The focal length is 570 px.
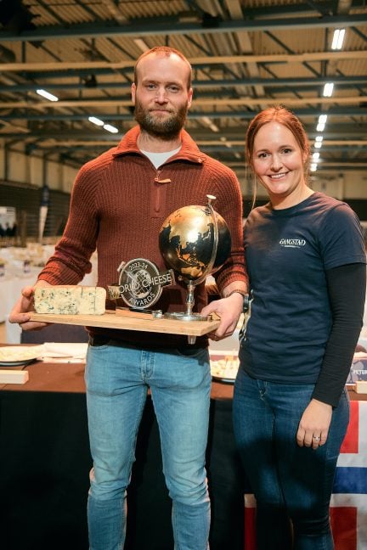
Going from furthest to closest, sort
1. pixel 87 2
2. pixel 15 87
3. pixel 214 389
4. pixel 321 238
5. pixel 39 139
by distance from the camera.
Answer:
1. pixel 39 139
2. pixel 15 87
3. pixel 87 2
4. pixel 214 389
5. pixel 321 238

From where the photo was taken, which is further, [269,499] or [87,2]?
[87,2]

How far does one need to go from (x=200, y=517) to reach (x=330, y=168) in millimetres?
21962

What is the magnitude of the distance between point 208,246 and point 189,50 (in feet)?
29.2

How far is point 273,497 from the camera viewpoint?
172 centimetres

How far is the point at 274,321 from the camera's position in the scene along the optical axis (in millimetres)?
1640

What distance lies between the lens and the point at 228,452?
7.12 feet

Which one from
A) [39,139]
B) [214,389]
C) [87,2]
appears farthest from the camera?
[39,139]

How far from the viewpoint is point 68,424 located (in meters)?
2.22

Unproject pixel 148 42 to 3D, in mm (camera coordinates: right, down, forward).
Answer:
(-557, -3674, 8945)

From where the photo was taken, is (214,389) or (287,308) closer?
(287,308)

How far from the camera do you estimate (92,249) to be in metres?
1.98

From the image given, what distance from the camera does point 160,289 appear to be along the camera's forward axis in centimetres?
167

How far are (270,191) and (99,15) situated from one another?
303 inches

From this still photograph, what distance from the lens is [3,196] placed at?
54.9 feet

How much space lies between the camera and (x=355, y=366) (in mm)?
2340

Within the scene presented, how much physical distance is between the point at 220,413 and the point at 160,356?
55 cm

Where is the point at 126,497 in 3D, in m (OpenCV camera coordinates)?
(-0.20, 0.79, 2.00)

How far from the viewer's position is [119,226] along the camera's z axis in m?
1.80

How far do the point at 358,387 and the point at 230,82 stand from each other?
27.4 feet

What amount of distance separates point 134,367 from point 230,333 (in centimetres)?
32

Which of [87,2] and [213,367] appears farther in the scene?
[87,2]

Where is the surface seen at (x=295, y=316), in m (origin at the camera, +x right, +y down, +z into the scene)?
(0.32, 0.12, 1.62)
